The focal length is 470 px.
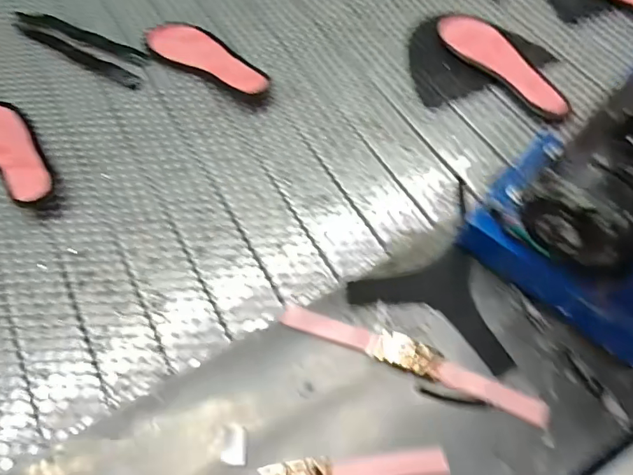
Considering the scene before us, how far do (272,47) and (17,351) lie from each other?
1.674 ft

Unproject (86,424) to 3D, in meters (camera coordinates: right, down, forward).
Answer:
(-0.218, 0.177, 0.444)

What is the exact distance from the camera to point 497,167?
1.902 ft

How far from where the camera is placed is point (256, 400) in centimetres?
42.9

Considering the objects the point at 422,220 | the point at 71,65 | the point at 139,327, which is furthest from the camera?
the point at 71,65

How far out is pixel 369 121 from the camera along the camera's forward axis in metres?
0.618

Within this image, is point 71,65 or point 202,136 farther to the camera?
point 71,65

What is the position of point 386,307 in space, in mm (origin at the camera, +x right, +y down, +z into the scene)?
(70, 70, 468)

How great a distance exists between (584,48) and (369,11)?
0.316 m

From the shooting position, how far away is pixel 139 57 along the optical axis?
2.237ft

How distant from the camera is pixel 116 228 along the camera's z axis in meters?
0.553

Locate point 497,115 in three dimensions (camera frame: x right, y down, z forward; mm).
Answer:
(239, -161, 617)

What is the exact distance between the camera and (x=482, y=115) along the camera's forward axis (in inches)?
24.37

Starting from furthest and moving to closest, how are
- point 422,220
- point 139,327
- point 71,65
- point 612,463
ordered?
point 71,65, point 422,220, point 139,327, point 612,463

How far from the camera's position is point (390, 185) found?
57.6 cm

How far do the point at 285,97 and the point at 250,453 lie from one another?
447 millimetres

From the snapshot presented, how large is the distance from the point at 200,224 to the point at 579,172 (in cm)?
39.3

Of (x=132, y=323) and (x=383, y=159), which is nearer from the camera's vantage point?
(x=132, y=323)

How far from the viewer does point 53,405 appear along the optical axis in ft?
1.510

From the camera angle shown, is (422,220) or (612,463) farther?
(422,220)

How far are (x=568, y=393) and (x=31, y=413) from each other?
0.509m

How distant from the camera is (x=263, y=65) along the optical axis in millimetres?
674

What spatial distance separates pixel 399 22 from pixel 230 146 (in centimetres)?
32.8
